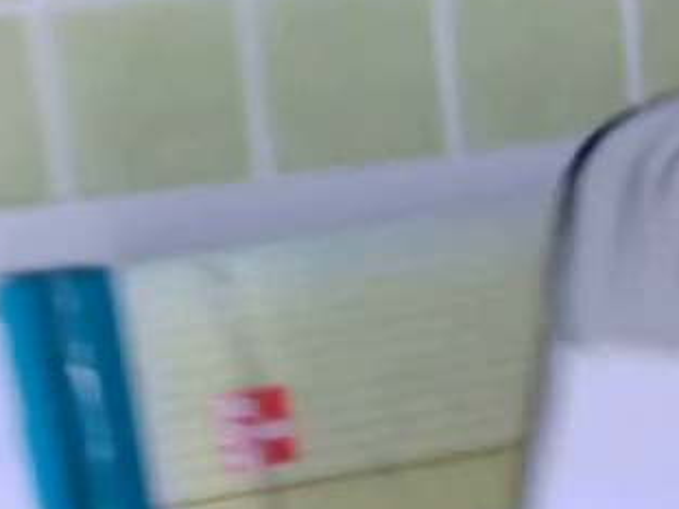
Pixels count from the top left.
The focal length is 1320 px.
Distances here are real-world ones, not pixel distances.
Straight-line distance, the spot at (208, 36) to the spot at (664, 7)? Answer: approx. 10.5 cm
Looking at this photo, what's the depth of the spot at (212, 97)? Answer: approx. 28.8 cm
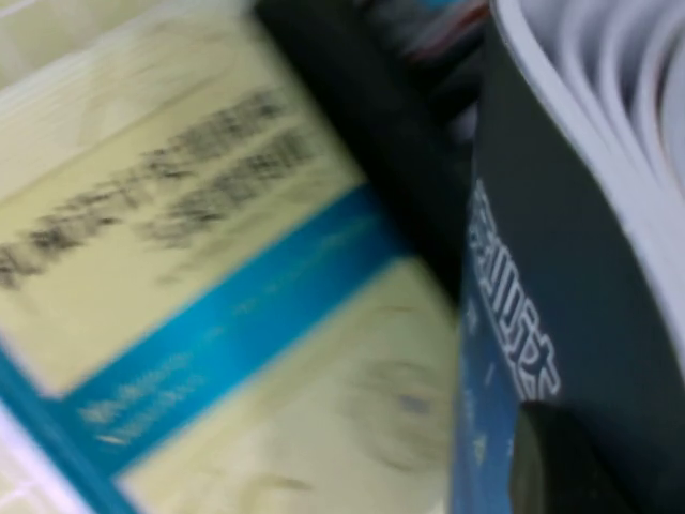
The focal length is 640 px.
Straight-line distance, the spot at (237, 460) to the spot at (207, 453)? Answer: approx. 1.5 cm
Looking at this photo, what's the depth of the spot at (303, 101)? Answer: approx. 34.6 cm
